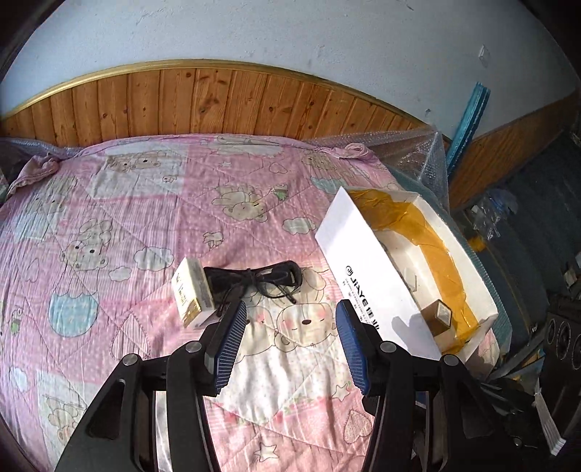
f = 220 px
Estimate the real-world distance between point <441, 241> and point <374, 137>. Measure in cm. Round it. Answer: 47
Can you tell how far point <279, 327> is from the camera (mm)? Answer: 286
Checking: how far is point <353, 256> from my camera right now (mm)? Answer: 311
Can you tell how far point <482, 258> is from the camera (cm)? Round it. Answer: 107
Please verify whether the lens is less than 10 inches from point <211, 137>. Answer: No.
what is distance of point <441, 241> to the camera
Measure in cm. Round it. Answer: 38
